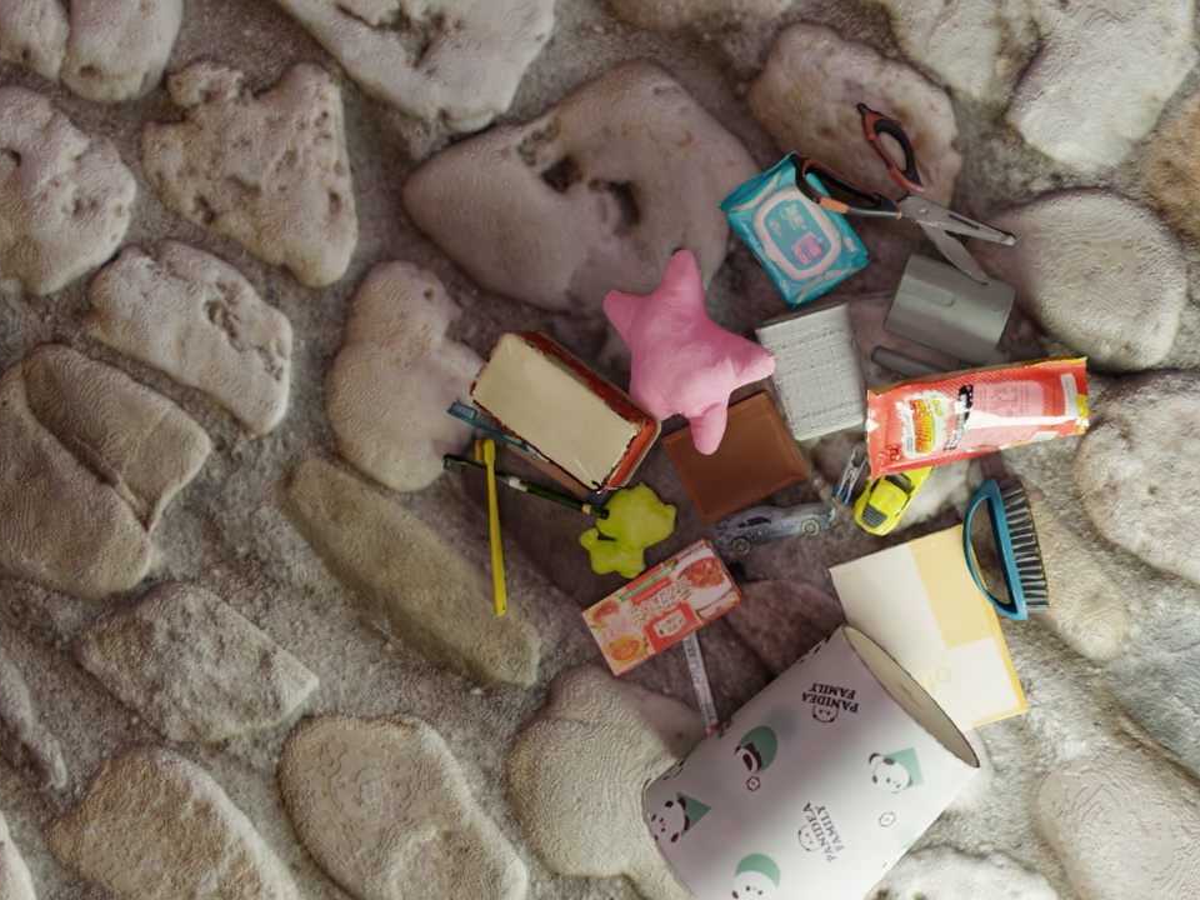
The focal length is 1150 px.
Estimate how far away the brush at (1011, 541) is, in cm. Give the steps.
Edges: (987, 478), (1016, 620)
Actual size across the line of sight ~ 14.2 cm
Size in the image = sqrt((1016 - 987)**2 + (620 - 478)**2) = 145 px
Distance = focal length * actual size / size in the image = 1150 * 14.2 / 145 = 112.6 cm
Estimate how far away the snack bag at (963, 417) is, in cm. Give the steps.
Edges: (866, 434), (1088, 389)
Actual size across the line of sight ~ 21.3 cm
Size in the image = sqrt((1088 - 866)**2 + (434 - 389)**2) = 227 px
Distance = focal length * actual size / size in the image = 1150 * 21.3 / 227 = 107.9 cm
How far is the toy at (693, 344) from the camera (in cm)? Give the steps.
Edges: (607, 294), (721, 443)
Actual size across the line of sight ~ 18.0 cm
Size in the image = sqrt((721 - 607)**2 + (443 - 294)**2) = 188 px
Distance = focal length * actual size / size in the image = 1150 * 18.0 / 188 = 110.1 cm
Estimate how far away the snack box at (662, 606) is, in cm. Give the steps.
Edges: (597, 645), (726, 568)
Actual size across the line of sight ~ 15.3 cm
Size in the image = sqrt((726 - 597)**2 + (645 - 568)**2) = 150 px
Distance = focal length * actual size / size in the image = 1150 * 15.3 / 150 = 117.3 cm
